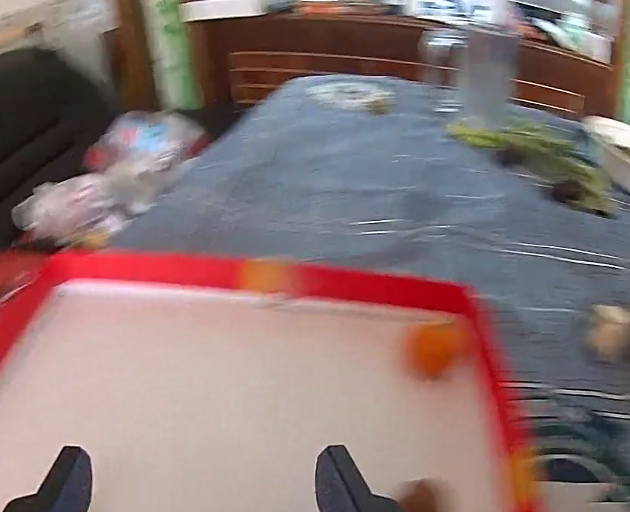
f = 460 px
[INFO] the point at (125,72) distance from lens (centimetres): 138
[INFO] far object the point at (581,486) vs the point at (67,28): point at (67,28)
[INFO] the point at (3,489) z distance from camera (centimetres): 15
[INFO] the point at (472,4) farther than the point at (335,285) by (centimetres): 82
